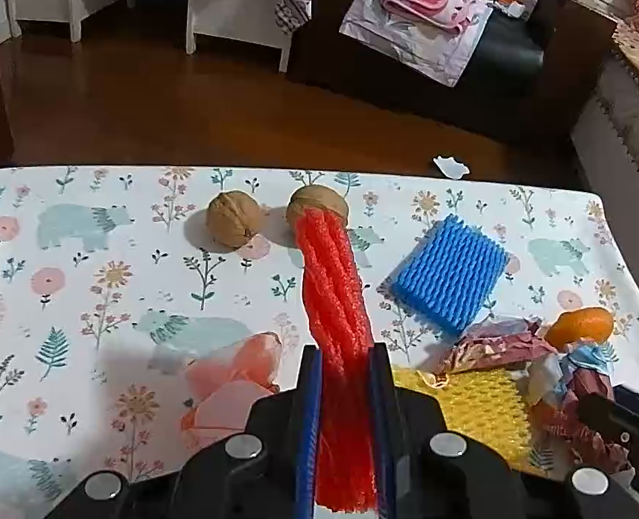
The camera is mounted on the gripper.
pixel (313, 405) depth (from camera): 0.10 m
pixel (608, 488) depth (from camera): 0.06 m
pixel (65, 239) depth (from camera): 0.27 m
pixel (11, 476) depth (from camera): 0.17 m
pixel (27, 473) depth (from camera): 0.17 m
